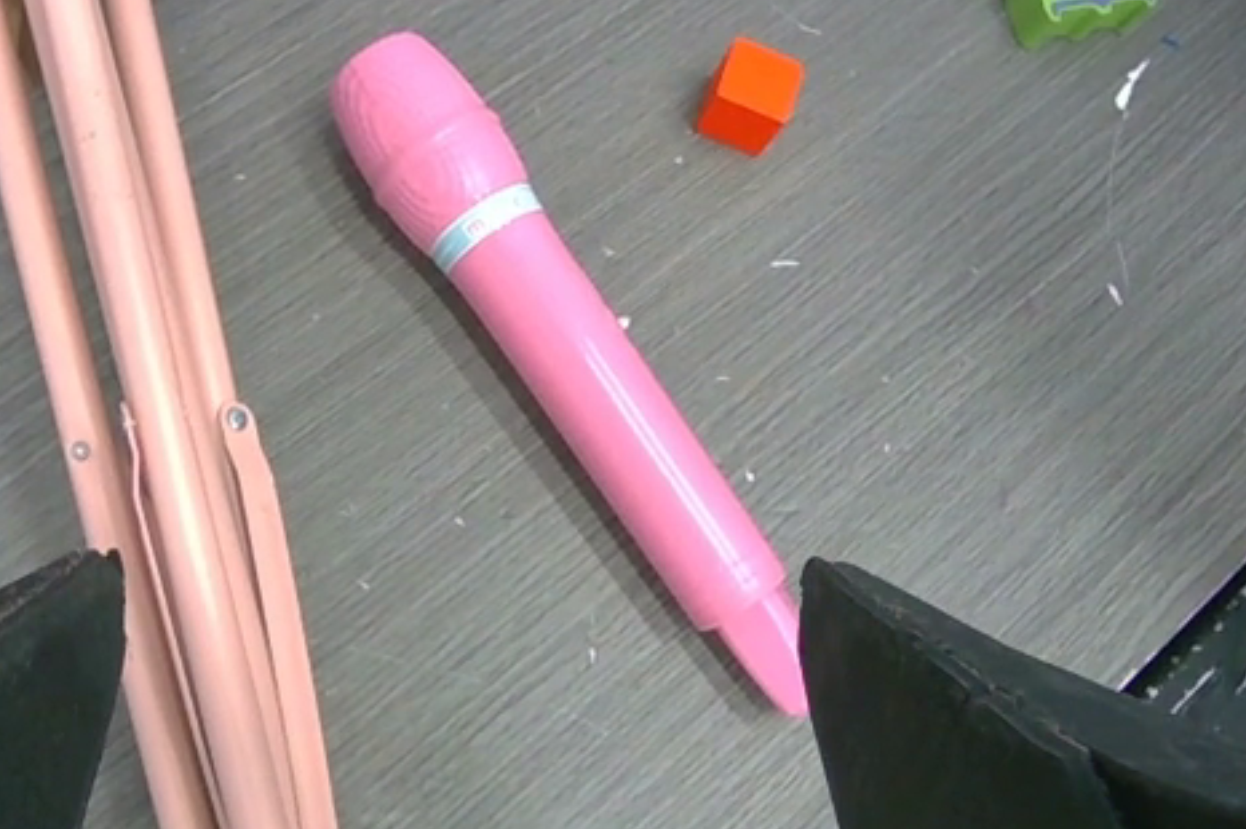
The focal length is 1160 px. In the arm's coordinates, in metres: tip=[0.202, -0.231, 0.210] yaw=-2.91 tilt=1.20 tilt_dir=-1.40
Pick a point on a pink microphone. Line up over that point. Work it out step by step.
Pink microphone: at (576, 365)
Spot straight below the gripper: (364, 713)
Error right in the picture ≈ 0.057 m
Error up in the picture ≈ 0.097 m
Picture right, in the arm's axes = (cos(yaw), sin(yaw)) = (cos(-2.91), sin(-2.91)) = (-0.973, -0.230)
Picture up, in the arm's axes = (-sin(yaw), cos(yaw)) = (0.230, -0.973)
Move = error right · picture right + error up · picture up = 0.057 · (-0.973, -0.230) + 0.097 · (0.230, -0.973) = (-0.033, -0.107) m
Target = tip + move = (0.202, -0.231) + (-0.033, -0.107) = (0.169, -0.338) m
Distance to move = √((-0.033)² + (-0.107)²) = 0.112 m
Lined up before moving (within 0.02 m)? 0.112 ≥ 0.02, so no
